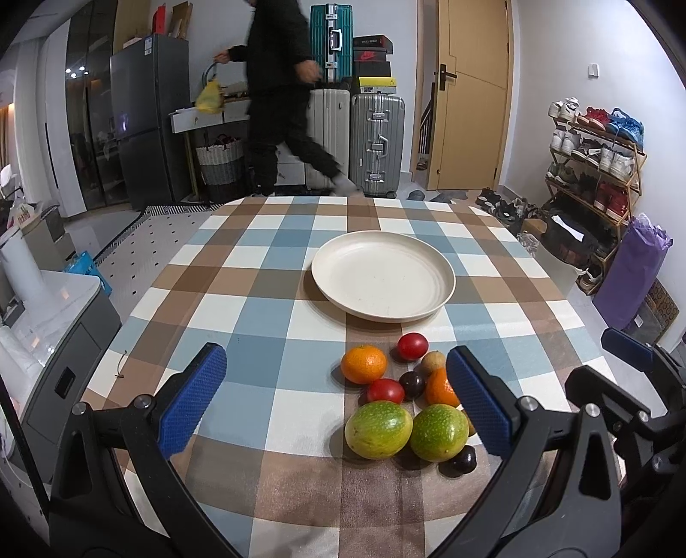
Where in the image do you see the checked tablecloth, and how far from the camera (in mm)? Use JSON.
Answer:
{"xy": [257, 309], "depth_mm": 323}

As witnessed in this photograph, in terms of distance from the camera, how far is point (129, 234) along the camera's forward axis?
4.826ft

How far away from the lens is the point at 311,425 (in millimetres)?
204

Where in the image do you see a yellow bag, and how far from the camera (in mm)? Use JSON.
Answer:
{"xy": [209, 97], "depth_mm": 1343}

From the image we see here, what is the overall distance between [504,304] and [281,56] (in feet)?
4.67

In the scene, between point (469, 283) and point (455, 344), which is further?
point (469, 283)

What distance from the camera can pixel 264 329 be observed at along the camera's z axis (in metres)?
0.30

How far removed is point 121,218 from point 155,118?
958 mm

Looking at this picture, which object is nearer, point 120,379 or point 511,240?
point 120,379

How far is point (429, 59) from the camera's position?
1554 millimetres

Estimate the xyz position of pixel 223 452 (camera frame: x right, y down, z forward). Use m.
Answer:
(-0.097, 0.158, 0.173)

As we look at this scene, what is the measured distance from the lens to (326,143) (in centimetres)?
160.8

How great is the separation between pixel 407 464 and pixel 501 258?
409 millimetres

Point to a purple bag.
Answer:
[630,266]

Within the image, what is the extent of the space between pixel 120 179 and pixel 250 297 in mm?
2461

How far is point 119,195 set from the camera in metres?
1.80

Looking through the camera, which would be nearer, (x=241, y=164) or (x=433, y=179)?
(x=241, y=164)

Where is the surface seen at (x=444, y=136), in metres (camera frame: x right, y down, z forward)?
(0.880, -1.069, 1.812)

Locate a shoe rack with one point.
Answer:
(596,171)

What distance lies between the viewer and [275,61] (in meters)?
1.01

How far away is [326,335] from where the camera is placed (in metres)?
0.29

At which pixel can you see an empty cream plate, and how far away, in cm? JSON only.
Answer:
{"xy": [383, 276], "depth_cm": 37.6}

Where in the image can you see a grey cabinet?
[56,317]
